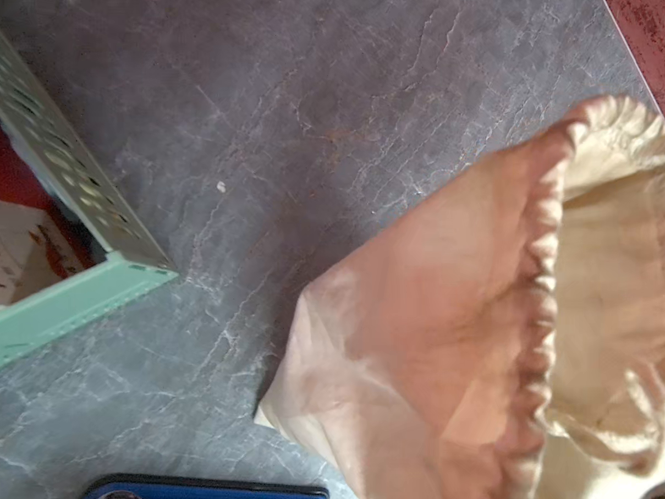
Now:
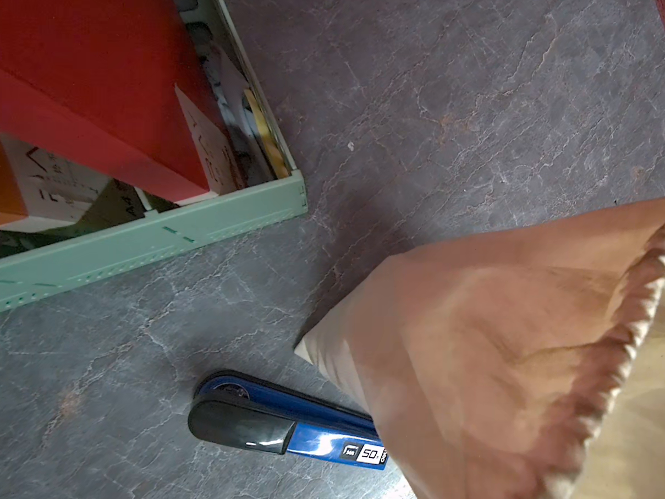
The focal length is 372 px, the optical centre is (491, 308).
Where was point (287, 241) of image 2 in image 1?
[160, 313]
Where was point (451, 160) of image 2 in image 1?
[351, 181]
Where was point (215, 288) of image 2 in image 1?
[78, 386]
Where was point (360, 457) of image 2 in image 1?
out of view
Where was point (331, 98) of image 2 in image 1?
[185, 134]
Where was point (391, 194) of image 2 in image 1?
[282, 234]
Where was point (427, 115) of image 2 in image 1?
[312, 133]
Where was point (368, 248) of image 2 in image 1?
[264, 302]
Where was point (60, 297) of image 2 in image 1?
out of view
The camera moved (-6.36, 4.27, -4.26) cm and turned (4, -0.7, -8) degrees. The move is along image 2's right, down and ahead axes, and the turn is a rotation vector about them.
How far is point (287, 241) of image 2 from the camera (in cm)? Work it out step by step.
Same point in image 1: (160, 313)
Lens distortion: small
Without the rotation = (160, 313) rotated by (-4, 0.7, 8) degrees = (169, 293)
Disparity in x = 169 - 287 = -118 px
Pixels from centre = 169 - 491 = -322 px
Depth = (focal length * move right - pixels from centre * move ahead) / disparity = (372 * (-6.36) - (-322) * (-4.26)) / (-118) = (-2365.92 - 1371.72) / (-118) = -3737.64 / (-118) = 31.7 cm
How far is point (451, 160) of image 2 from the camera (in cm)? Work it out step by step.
Same point in image 1: (351, 181)
Lens distortion: small, but non-square pixels can throw off triangulation
Estimated depth ~ 37.6 cm
